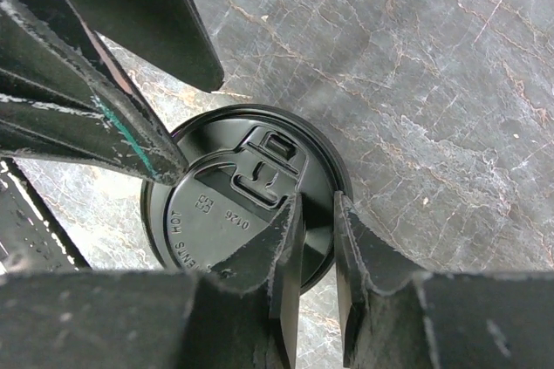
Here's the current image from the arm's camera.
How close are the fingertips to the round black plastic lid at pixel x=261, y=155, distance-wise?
approx. 31 millimetres
